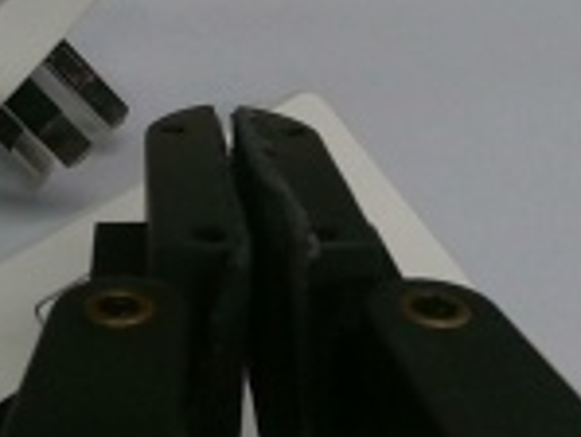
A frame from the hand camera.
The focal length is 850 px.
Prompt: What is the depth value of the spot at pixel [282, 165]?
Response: 100mm.

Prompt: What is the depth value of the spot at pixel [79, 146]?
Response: 139mm.

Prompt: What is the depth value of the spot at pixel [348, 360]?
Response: 82mm.

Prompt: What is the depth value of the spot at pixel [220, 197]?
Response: 94mm.

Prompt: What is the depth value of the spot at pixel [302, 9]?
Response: 188mm.

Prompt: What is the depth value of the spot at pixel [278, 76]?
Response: 179mm.

